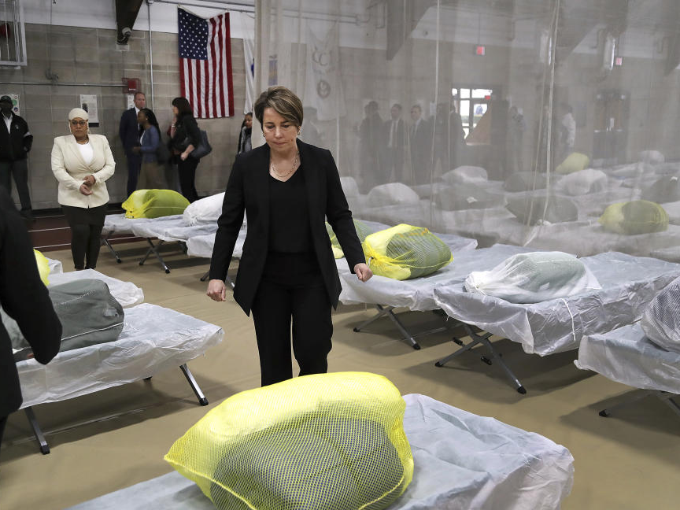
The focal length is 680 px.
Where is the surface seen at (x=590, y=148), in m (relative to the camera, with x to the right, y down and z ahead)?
(1.59, -0.68, 4.33)

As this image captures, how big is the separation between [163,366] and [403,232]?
163 cm

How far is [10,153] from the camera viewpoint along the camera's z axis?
319 inches

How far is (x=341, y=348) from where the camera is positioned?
3.83 meters

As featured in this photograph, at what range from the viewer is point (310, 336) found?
7.32 feet

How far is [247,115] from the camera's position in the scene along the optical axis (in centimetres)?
858

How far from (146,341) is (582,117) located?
10.0 ft

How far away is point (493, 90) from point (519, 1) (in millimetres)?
612

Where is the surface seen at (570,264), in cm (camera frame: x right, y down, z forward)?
(111, 5, 328)

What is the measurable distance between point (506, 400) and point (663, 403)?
668 mm

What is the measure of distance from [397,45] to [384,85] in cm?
33

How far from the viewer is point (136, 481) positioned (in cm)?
243

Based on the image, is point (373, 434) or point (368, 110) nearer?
point (373, 434)

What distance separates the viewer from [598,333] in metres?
3.16

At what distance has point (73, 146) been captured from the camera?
4786 mm

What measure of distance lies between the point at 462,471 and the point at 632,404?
5.13 feet

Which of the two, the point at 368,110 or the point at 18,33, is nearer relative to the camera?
the point at 368,110

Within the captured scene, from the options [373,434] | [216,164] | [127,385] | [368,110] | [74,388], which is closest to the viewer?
[373,434]

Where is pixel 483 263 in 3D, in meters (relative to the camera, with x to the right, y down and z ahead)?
(0.87, 0.05, 4.12)

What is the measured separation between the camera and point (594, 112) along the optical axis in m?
4.27

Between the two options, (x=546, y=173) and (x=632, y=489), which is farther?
(x=546, y=173)

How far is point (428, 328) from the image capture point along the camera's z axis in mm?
4127

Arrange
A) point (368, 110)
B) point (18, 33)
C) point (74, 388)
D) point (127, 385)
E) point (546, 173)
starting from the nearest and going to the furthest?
point (74, 388)
point (127, 385)
point (546, 173)
point (368, 110)
point (18, 33)
